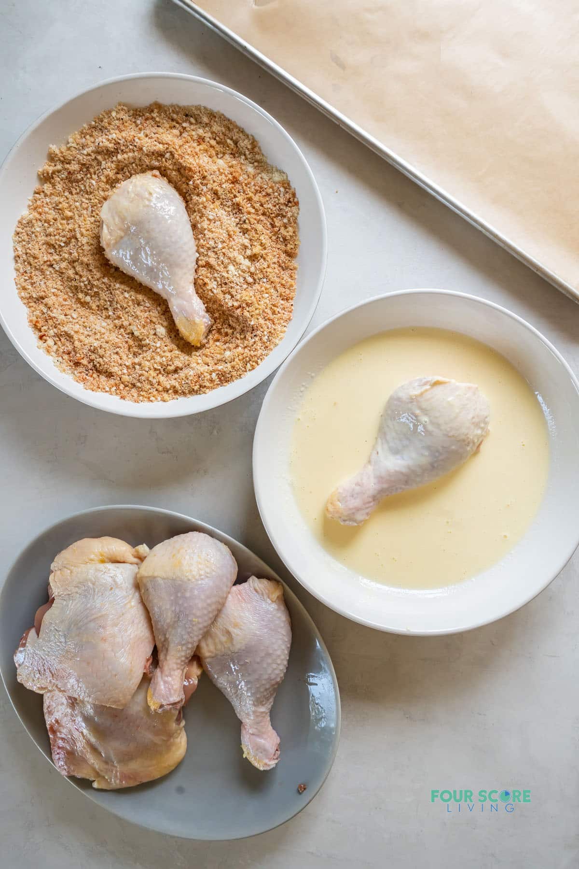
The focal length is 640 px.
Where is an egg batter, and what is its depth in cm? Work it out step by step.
Pixel: (436, 507)
Opposite edges: (335, 359), (499, 560)
Apparent size = √((499 - 335)² + (560 - 359)²) = 259 px
True size ≈ 17.6 cm
Depth = focal length · true size / apparent size = 640 · 17.6 / 259 = 43.5 cm
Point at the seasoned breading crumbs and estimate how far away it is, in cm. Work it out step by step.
Pixel: (131, 311)
Opposite edges: (95, 389), (225, 118)
Apparent size = √((225 - 95)² + (389 - 118)²) = 301 px
True size ≈ 19.7 cm
Depth = focal length · true size / apparent size = 640 · 19.7 / 301 = 41.9 cm
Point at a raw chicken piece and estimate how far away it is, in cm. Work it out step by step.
Pixel: (251, 661)
Opposite edges: (249, 578), (255, 765)
Apparent size = √((255 - 249)² + (765 - 578)²) = 187 px
True size ≈ 12.4 cm
Depth = focal length · true size / apparent size = 640 · 12.4 / 187 = 42.4 cm
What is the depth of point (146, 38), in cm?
45.4
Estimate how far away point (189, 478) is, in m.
0.469
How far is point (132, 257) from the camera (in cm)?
40.8
